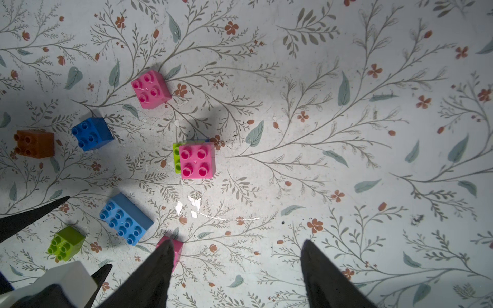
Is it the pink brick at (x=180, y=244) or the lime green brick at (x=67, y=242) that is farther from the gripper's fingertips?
the lime green brick
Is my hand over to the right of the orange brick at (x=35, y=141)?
yep
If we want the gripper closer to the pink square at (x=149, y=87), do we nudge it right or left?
left
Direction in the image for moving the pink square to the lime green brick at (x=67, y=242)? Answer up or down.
down
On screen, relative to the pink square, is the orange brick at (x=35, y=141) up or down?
down
